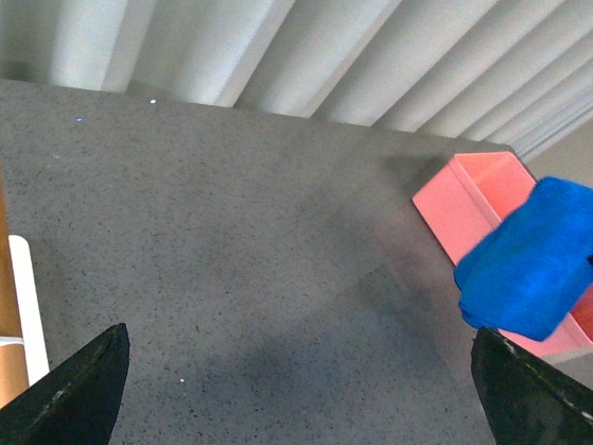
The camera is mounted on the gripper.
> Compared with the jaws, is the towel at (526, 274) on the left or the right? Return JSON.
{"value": "right"}
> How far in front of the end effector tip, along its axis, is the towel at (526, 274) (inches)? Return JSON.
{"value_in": 9.2}
